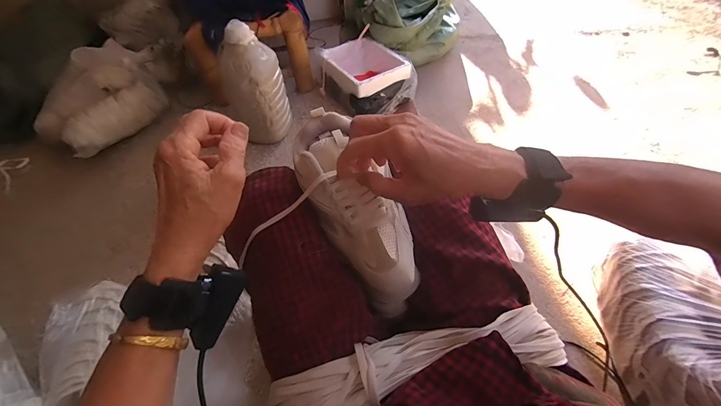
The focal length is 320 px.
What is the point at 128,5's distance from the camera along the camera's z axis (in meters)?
1.358

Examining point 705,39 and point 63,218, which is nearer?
point 63,218

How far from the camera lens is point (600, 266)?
0.802m

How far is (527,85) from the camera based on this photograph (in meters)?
1.472

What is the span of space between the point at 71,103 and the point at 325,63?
39.00 inches

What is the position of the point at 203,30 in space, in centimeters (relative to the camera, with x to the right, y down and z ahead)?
(-60.2, -66.4, 121.5)

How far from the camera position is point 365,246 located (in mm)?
353

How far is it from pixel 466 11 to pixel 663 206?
219.0cm

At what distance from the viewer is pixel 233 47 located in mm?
1001

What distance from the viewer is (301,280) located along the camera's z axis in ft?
1.171

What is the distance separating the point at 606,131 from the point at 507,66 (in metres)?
0.562

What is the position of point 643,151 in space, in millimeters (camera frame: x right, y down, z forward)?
(1121, -204, 1250)

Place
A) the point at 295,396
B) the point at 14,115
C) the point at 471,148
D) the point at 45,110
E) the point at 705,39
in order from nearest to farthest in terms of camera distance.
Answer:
the point at 471,148 < the point at 295,396 < the point at 45,110 < the point at 14,115 < the point at 705,39

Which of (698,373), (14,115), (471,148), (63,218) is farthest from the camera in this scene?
(14,115)

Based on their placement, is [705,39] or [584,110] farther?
[705,39]

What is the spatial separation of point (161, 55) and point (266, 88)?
837 mm

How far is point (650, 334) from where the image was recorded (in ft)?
2.013

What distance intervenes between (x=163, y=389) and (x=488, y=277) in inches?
12.88

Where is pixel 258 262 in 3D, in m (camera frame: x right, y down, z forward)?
(-0.119, 0.070, 0.370)

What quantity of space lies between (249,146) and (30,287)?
0.760m

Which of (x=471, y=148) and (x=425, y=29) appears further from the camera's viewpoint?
(x=425, y=29)

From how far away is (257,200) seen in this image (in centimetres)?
38.4

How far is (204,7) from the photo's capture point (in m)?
1.195
